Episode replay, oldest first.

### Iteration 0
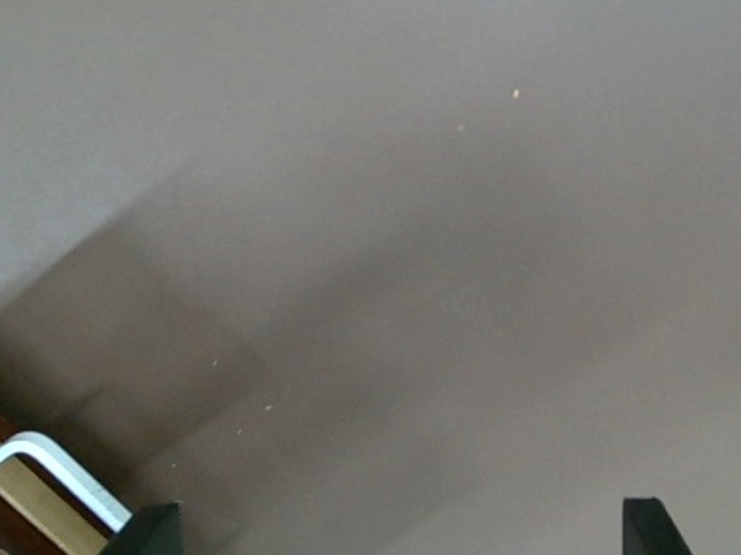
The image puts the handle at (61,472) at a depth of 44.5 cm.

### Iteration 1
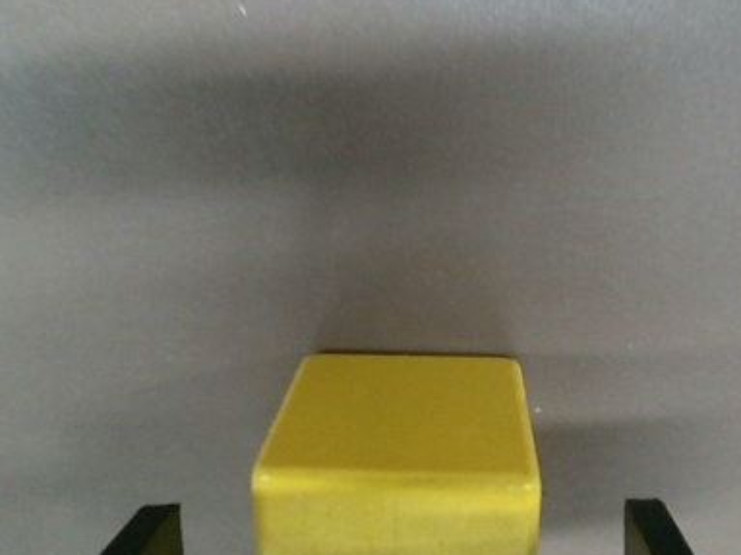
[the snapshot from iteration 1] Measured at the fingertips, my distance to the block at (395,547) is 4.1 cm.
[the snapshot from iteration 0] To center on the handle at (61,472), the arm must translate left.
